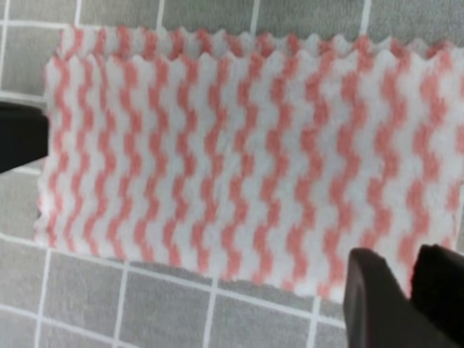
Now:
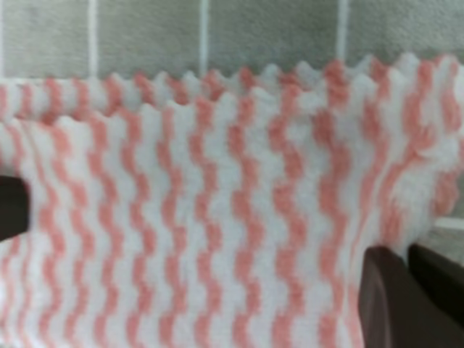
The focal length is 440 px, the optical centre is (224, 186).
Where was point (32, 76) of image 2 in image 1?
[107, 24]
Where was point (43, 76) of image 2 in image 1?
[115, 25]
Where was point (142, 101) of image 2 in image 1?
[202, 50]
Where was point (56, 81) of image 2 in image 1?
[127, 29]
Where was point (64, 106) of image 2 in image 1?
[132, 50]
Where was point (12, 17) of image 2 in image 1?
out of view
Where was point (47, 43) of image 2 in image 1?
out of view
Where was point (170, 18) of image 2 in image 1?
out of view
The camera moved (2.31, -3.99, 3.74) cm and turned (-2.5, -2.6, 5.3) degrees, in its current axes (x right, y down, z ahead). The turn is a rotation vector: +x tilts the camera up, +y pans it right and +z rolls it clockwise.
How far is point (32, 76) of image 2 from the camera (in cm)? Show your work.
In image 1: (107, 24)
Lens distortion: small
Corrected for the turn = (107, 24) rotated by (2.5, 2.6, -5.3) degrees = (111, 15)
Disparity in x = 111 − 32 = 79 px
Pixels from centre = 111 − 224 = -113 px
Depth = (focal length × move right − pixels from centre × move ahead) ÷ disparity = (440 × 2.31 − (-113) × 3.74) ÷ 79 = (1016.4 − (-422.62)) ÷ 79 = 1439.02 ÷ 79 = 18.2 cm
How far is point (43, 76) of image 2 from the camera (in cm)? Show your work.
In image 1: (115, 25)
Lens distortion: small
Corrected for the turn = (115, 25) rotated by (2.5, 2.6, -5.3) degrees = (119, 15)
Disparity in x = 119 − 43 = 76 px
Pixels from centre = 119 − 224 = -105 px
Depth = (focal length × move right − pixels from centre × move ahead) ÷ disparity = (440 × 2.31 − (-105) × 3.74) ÷ 76 = (1016.4 − (-392.7)) ÷ 76 = 1409.1 ÷ 76 = 18.5 cm
